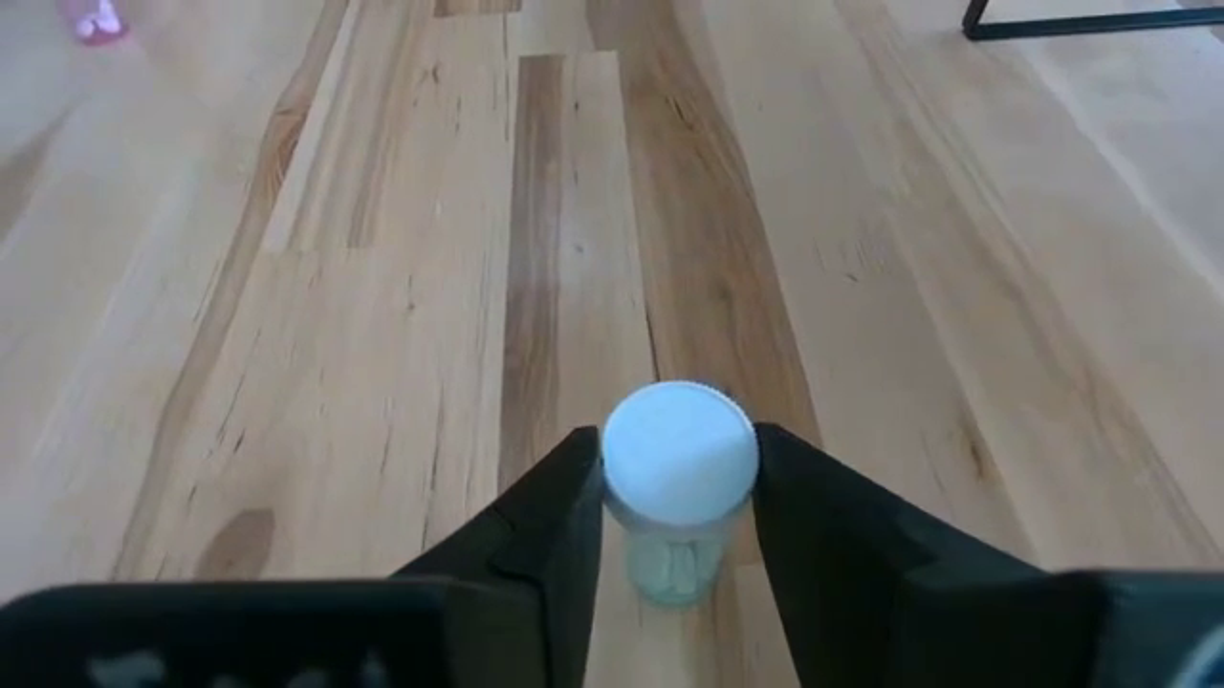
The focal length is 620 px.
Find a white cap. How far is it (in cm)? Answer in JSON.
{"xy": [681, 459], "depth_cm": 9.6}
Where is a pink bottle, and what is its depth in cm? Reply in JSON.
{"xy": [108, 31], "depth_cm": 28.9}
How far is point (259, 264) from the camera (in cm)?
20.7
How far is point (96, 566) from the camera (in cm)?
15.2
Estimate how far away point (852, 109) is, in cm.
24.7
